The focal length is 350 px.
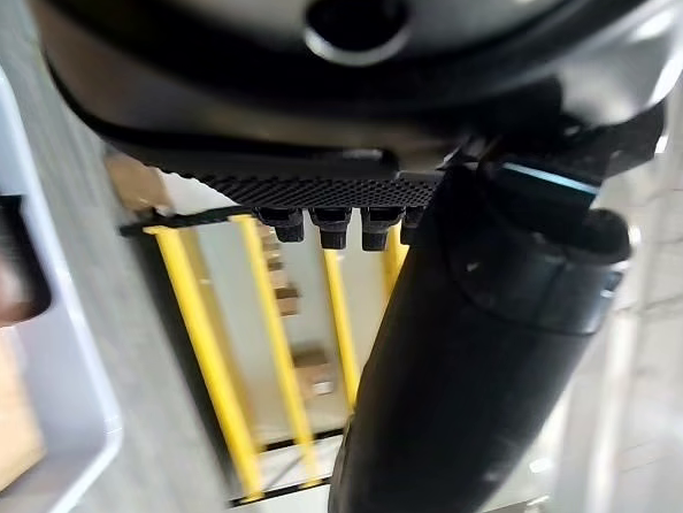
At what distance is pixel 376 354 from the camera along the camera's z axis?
7.8 centimetres

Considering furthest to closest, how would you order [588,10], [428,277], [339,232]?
1. [339,232]
2. [428,277]
3. [588,10]

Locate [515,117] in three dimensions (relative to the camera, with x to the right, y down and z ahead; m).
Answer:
(0.026, -0.021, 0.053)

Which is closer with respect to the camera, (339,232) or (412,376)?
(412,376)

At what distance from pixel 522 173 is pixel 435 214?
0.60 inches

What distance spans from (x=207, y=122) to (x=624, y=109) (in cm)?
6.4

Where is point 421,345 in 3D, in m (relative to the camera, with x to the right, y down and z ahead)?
(0.015, 0.017, 0.065)

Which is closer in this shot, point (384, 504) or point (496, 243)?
point (496, 243)

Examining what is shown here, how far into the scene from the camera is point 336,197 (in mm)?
87

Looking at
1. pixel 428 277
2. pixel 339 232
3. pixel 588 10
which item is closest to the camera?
pixel 588 10

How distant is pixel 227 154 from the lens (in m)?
0.065

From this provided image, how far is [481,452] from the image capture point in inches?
2.62

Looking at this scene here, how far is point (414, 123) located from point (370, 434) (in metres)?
0.066

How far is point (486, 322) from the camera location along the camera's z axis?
0.058 meters

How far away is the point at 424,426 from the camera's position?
0.068 metres

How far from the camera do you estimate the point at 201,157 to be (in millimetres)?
66

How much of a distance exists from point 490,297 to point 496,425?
1.05 inches

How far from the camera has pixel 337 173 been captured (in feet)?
0.218

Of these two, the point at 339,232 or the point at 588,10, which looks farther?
the point at 339,232

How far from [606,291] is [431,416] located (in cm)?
3.9

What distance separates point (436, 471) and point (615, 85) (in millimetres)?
75

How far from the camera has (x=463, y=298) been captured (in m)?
0.059

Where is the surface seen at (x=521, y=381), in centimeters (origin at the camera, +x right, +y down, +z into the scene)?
(3.2, 2.2, 6.0)
